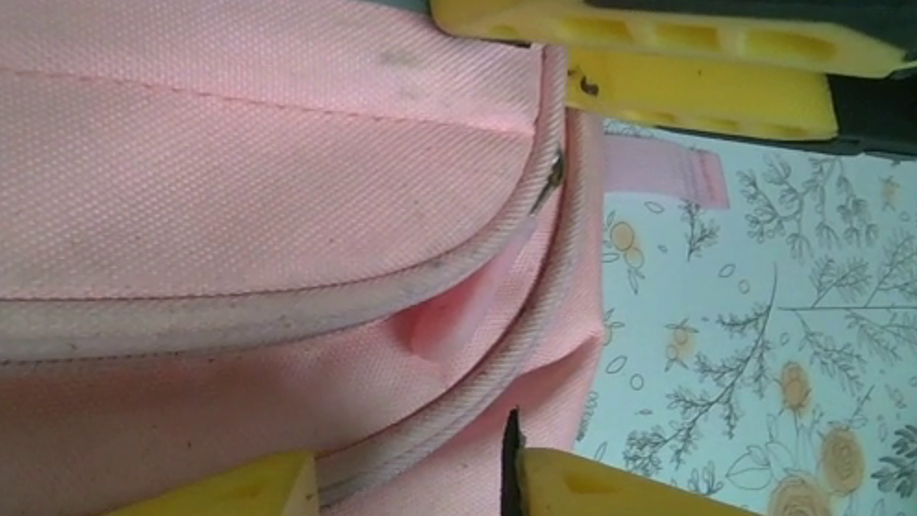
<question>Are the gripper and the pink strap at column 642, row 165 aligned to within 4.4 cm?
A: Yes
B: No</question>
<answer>B</answer>
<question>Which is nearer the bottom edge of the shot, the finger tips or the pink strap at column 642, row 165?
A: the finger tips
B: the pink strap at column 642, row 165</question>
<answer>A</answer>
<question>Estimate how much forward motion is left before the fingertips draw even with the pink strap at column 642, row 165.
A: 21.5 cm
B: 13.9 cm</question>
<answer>A</answer>
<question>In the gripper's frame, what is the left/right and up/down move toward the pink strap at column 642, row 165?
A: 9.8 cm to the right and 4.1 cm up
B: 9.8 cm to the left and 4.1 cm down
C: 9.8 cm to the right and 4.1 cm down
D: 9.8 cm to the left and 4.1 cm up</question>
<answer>C</answer>
